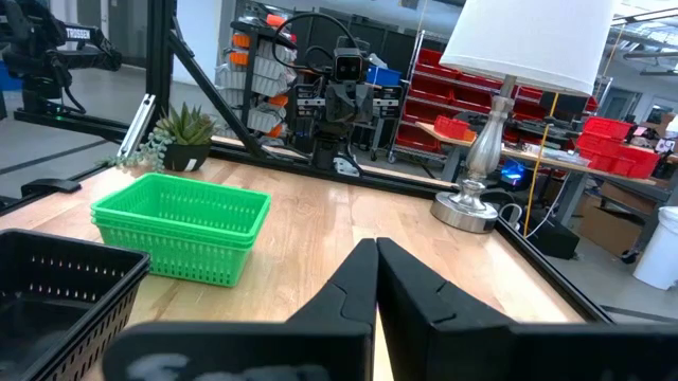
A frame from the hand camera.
[INFO] L/R of the black basket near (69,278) w.r.t. gripper: Left.
[INFO] in-hand camera vertical offset from the gripper axis to the black basket: Down by 104 millimetres.
